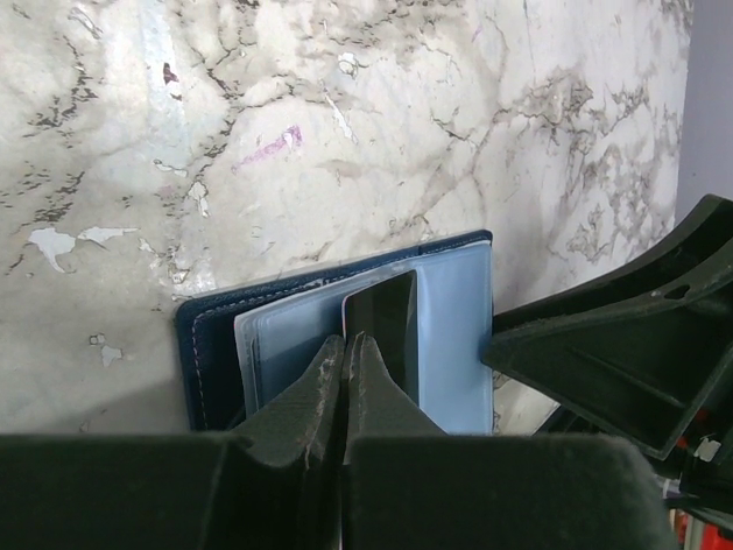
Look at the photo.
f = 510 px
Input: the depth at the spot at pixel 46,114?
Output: Around 10.1 centimetres
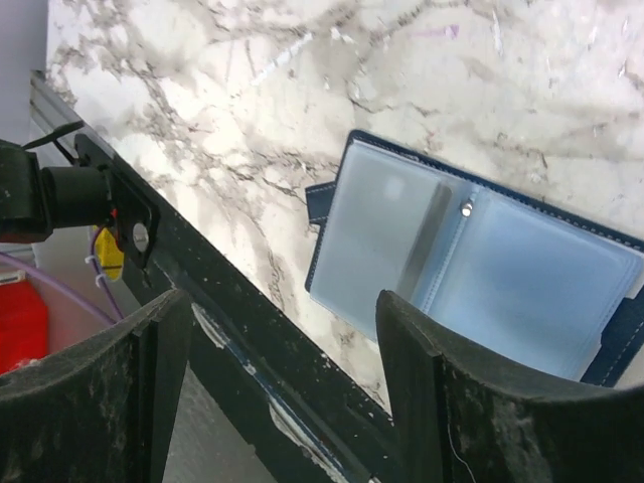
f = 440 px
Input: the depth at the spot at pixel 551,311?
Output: Around 17.6 centimetres
